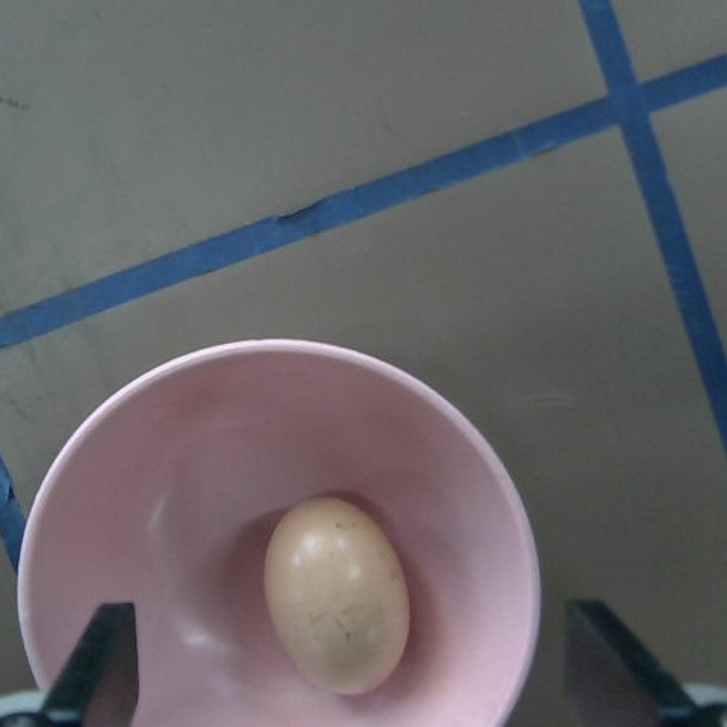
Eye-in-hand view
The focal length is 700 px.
Question: Is the pink bowl at pixel (161, 500) on the left or right of the gripper as seen in the photo?
Answer: left

Question: Is the fingertip distance to the egg at pixel (336, 594) shorter than 20 millimetres? Write 1 for yes and 0 for no.
Answer: 0

Question: How much approach distance remains between the fingertips and the pink bowl at pixel (161, 500) (millimetres)? A rough figure will do. Leave out the unit.
Answer: 67

